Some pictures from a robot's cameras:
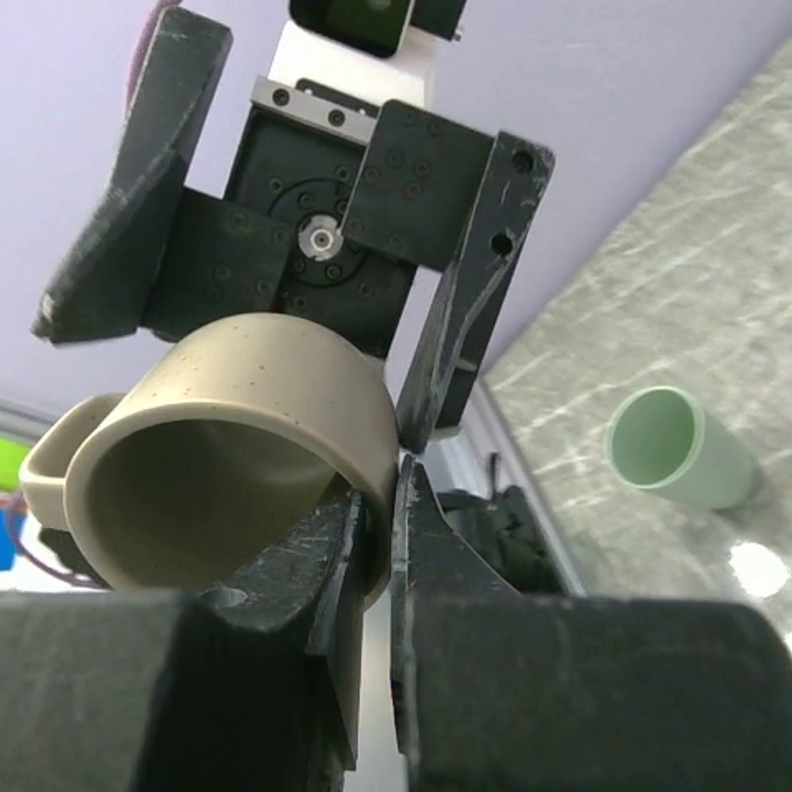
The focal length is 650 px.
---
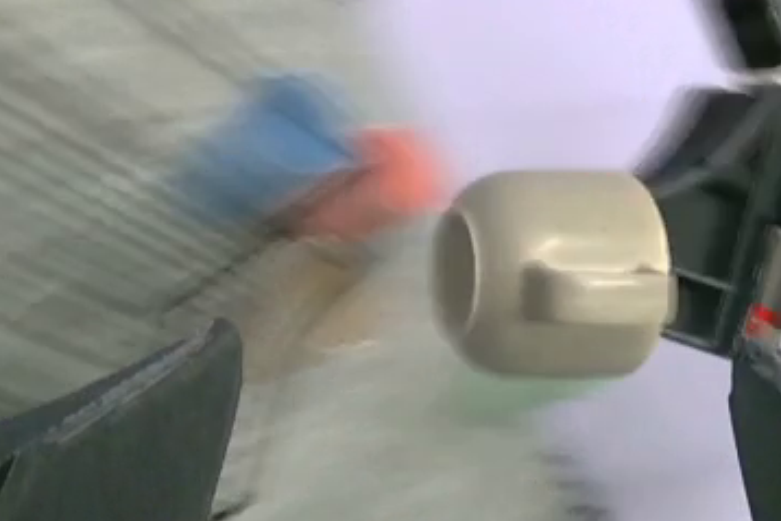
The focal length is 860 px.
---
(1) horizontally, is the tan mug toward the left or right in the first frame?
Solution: left
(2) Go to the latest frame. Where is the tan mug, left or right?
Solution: right
